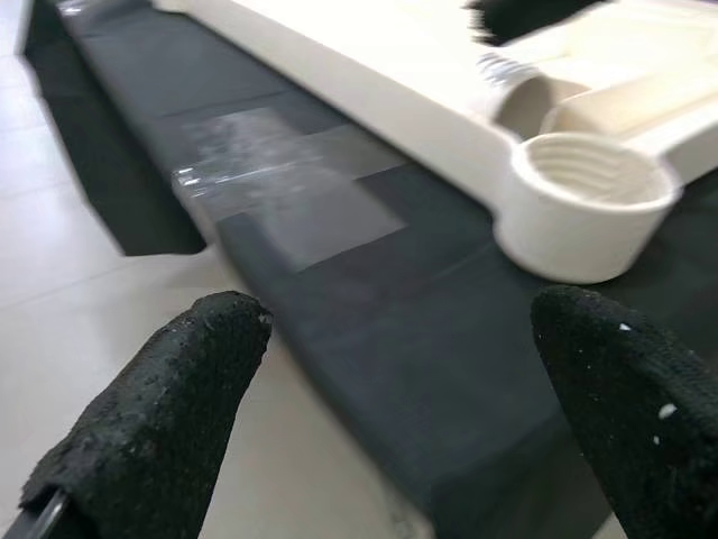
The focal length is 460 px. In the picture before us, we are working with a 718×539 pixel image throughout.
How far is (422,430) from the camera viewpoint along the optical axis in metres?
0.167

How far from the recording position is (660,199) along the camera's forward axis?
18.2 cm

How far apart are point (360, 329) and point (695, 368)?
14.2 centimetres

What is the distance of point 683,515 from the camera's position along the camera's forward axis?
6.0 centimetres

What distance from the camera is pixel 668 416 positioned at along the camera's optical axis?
0.061m

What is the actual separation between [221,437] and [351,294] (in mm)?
132

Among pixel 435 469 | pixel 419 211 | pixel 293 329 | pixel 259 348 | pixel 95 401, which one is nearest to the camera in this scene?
pixel 95 401

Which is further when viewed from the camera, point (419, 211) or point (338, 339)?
point (419, 211)

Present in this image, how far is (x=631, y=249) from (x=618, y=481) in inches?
5.86

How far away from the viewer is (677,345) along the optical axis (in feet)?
0.232

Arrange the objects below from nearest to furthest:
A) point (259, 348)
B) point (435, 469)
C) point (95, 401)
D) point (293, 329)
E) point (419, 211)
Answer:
point (95, 401) < point (259, 348) < point (435, 469) < point (293, 329) < point (419, 211)

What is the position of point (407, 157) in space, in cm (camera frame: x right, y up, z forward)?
(3.3, 7.3, 29.6)

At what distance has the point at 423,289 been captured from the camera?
214 mm

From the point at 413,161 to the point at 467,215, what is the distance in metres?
0.063

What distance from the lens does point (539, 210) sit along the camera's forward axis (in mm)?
192

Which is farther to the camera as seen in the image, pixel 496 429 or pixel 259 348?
pixel 496 429

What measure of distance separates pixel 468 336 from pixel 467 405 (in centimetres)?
3.2

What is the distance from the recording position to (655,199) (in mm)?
188

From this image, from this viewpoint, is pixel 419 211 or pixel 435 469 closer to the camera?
pixel 435 469

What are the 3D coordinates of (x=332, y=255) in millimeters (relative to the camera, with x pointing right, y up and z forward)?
(-13, 8, 231)

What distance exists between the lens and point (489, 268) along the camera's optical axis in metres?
0.223

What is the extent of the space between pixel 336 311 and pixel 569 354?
12.8 cm

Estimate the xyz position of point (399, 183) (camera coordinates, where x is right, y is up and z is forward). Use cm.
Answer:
(2.6, 5.3, 27.5)
